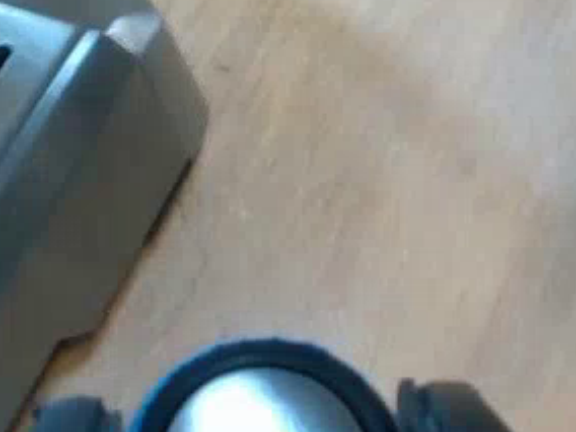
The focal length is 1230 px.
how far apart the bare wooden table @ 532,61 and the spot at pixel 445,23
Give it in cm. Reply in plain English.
Taking depth into account, the bare wooden table @ 532,61 and the spot at pixel 445,23 are 3 cm apart.

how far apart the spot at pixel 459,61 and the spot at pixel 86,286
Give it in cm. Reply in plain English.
Taking depth into account, the spot at pixel 459,61 and the spot at pixel 86,286 are 13 cm apart.

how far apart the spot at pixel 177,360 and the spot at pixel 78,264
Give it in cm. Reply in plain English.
Taking depth into account, the spot at pixel 177,360 and the spot at pixel 78,264 are 4 cm apart.

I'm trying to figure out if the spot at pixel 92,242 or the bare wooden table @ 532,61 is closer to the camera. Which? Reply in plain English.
For the spot at pixel 92,242 versus the bare wooden table @ 532,61, closer to the camera is the spot at pixel 92,242.

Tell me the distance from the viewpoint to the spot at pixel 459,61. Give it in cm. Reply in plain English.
Along the camera's viewing axis, the spot at pixel 459,61 is 35 cm out.

